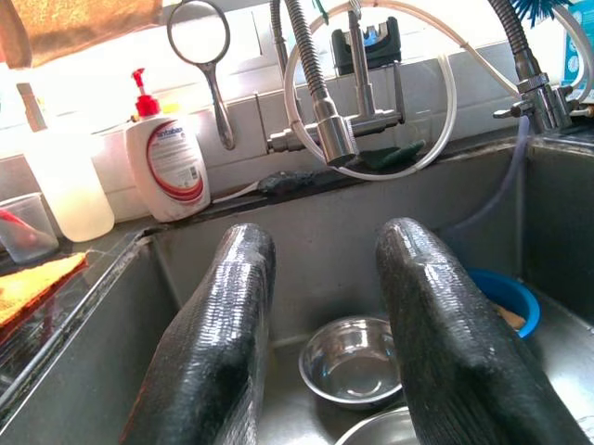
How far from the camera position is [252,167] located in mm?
537

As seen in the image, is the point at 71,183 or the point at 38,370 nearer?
the point at 38,370

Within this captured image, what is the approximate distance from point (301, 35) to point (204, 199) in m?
0.270

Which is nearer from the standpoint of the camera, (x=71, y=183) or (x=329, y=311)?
(x=71, y=183)

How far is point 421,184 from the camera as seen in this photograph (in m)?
0.497

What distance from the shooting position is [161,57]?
0.508 metres

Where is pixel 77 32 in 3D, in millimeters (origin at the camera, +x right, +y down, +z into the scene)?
(-277, -236, 464)

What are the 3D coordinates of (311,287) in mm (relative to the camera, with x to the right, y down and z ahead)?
(17, 95, 531)

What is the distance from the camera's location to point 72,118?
0.526 m

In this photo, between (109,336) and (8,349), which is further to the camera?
(109,336)

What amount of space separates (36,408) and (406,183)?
0.437m

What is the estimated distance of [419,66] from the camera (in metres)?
0.505

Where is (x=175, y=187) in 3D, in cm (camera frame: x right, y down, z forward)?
(-15.8, -4.3, 47.8)

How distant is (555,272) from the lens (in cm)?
47.8

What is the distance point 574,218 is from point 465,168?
0.136m

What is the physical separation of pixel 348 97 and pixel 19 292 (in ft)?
1.432

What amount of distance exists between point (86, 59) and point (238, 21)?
21.8cm

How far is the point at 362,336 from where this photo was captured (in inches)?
18.94

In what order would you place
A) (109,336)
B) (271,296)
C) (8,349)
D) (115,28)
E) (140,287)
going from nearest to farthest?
(271,296)
(8,349)
(109,336)
(140,287)
(115,28)

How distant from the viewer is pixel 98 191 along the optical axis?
503 millimetres

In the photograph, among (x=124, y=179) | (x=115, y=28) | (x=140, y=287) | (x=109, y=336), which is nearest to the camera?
(x=109, y=336)

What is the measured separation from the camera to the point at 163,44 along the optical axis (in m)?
0.501

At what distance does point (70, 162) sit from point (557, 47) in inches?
25.63
